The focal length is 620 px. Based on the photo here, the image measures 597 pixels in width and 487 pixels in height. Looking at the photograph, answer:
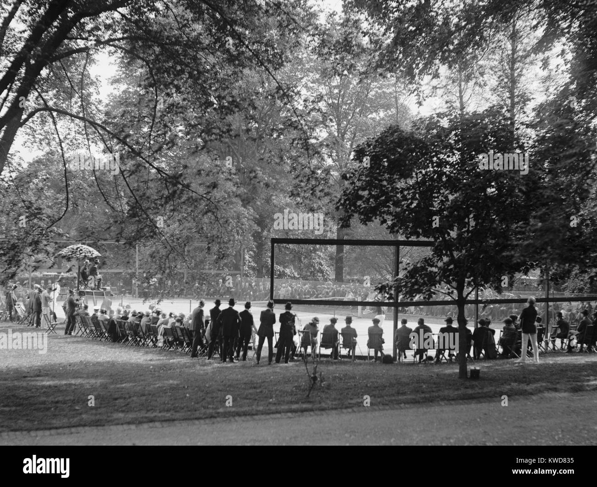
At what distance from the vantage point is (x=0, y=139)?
511 inches

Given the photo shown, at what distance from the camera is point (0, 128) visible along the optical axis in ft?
41.9

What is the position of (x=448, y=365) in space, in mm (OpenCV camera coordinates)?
(3980, 3227, 16312)

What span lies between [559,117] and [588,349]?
34.6 ft

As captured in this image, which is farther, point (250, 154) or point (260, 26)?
point (250, 154)

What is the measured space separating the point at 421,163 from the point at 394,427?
20.7 ft

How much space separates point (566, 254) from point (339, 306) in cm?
732

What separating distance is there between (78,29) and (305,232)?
735 inches

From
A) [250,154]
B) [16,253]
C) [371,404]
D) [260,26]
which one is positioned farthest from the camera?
[250,154]

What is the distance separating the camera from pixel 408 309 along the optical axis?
55.6ft

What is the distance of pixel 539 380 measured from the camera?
13320 mm

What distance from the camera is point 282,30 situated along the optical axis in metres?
15.4

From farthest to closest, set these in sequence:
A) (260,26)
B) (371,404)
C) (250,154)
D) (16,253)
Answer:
(250,154) > (260,26) > (16,253) > (371,404)

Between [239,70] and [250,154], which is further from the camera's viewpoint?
[250,154]

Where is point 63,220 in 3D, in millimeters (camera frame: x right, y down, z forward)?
(-14558, -1406, 38125)

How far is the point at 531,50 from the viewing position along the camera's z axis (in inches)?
580

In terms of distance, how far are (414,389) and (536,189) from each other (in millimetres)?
4636

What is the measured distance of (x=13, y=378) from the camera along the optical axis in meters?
13.5

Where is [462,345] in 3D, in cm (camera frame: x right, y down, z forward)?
(357, 222, 1342)

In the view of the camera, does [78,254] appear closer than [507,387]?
No

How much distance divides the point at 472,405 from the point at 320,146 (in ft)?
26.2

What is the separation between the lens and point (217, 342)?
59.2ft

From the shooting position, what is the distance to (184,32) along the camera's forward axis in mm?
14875
